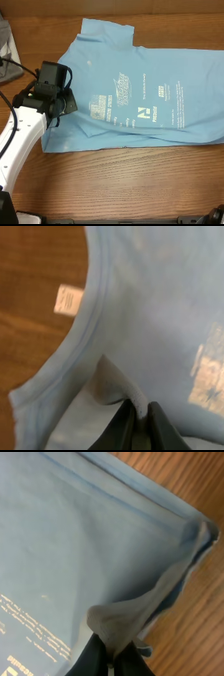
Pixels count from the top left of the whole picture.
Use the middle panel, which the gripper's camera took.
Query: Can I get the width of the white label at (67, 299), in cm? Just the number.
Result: 2.3
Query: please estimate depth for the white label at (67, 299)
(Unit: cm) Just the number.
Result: 19.8
